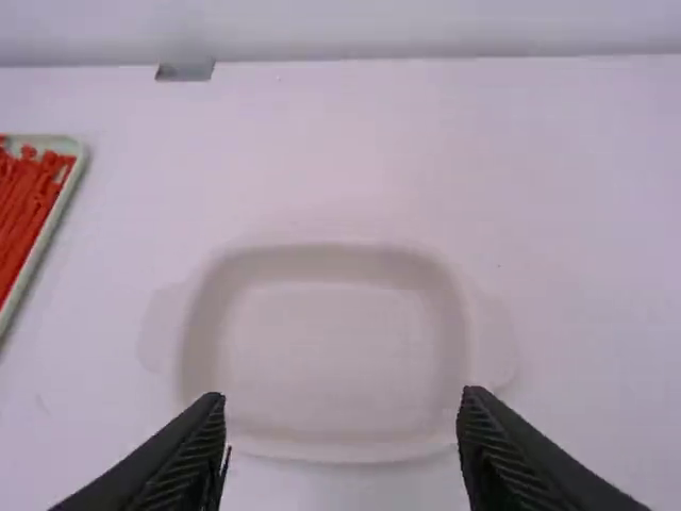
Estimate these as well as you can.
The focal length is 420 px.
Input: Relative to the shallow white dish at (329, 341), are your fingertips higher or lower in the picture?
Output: lower
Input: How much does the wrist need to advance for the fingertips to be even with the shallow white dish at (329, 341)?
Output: 0.176 m
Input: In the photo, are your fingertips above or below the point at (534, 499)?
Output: above
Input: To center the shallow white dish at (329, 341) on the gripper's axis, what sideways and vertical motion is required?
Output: left by 0.011 m, then down by 0.111 m
